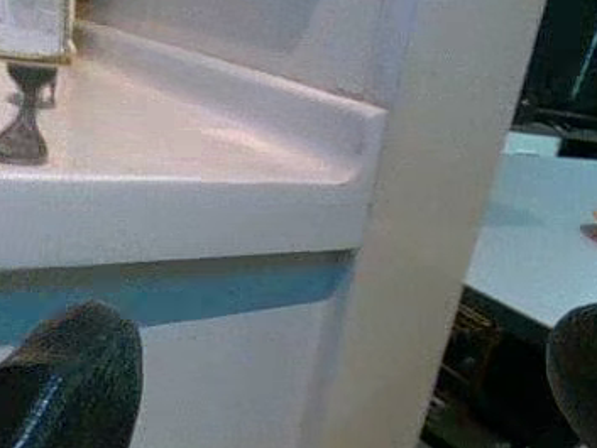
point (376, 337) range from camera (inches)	15.3
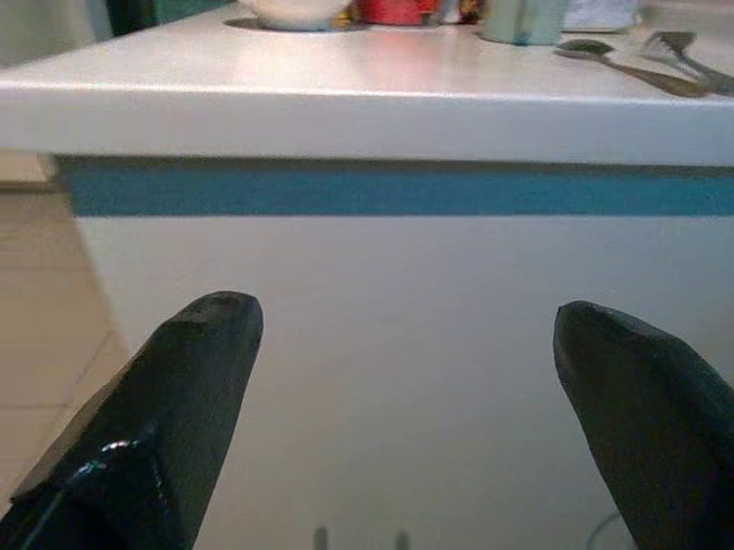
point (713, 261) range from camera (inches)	13.3
